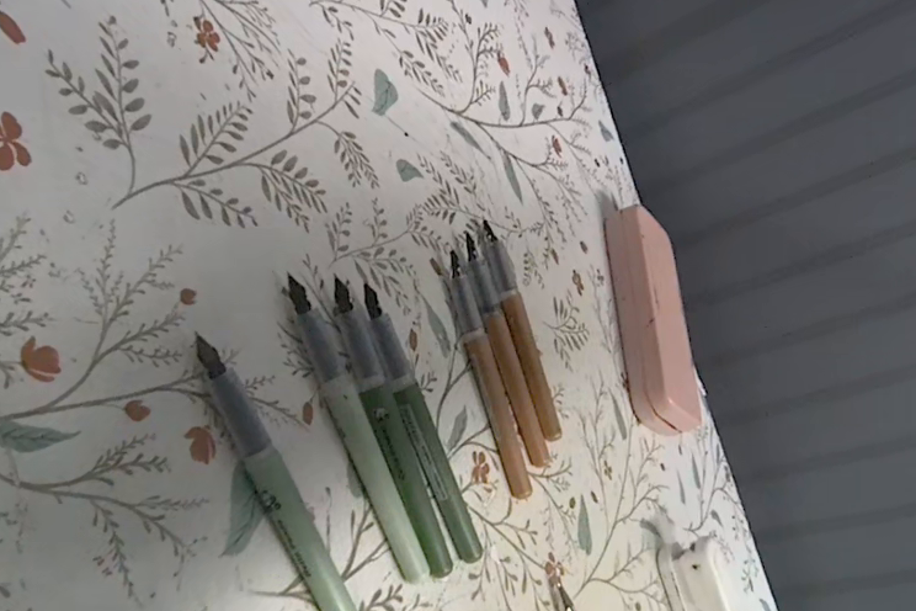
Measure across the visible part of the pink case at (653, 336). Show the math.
True span ≈ 16.6 cm
Edges: (628, 207), (673, 433)
Span in pixels = √((673 − 628)² + (433 − 207)²) = 230 px
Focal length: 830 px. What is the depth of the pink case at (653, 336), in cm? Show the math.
Distance = focal length × true span ÷ span in pixels = 830 × 16.6 ÷ 230 = 59.9 cm
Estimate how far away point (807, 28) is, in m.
0.724
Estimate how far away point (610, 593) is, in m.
0.478
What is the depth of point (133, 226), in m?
0.263
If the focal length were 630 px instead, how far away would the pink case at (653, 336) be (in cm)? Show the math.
Distance = focal length × true span ÷ span in pixels = 630 × 16.6 ÷ 230 = 45.5 cm
